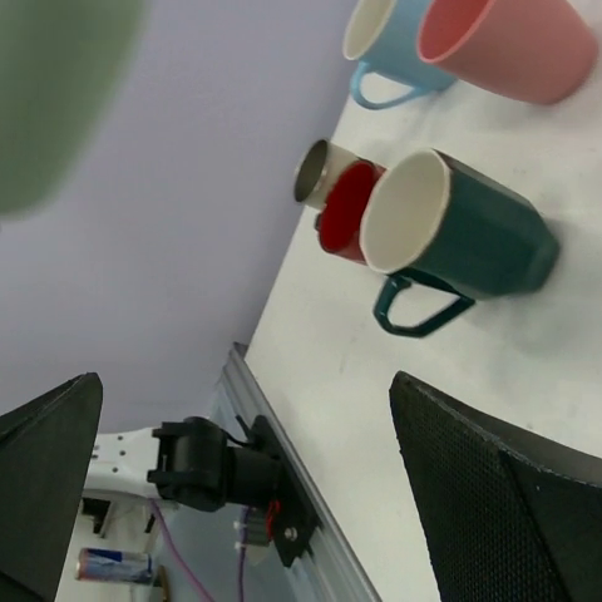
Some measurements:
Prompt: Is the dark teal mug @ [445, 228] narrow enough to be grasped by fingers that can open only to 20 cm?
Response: yes

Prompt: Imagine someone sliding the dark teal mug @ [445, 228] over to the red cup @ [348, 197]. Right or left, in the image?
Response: left

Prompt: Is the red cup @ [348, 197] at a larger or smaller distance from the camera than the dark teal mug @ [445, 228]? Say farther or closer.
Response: farther

